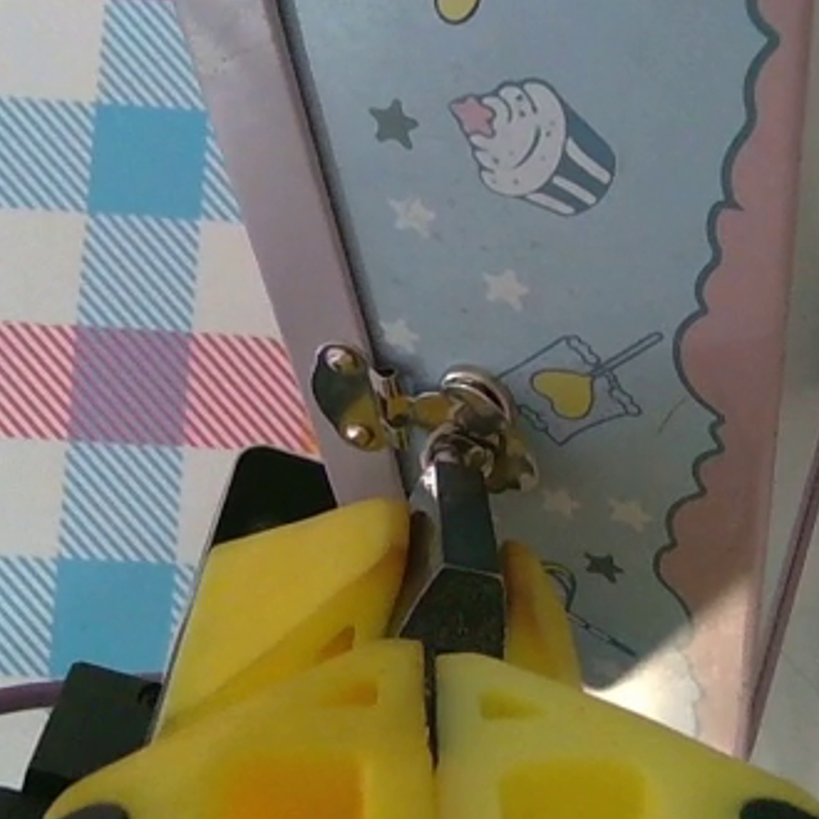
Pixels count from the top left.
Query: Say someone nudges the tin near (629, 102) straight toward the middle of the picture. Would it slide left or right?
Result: Left
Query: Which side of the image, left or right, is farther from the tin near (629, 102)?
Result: Left
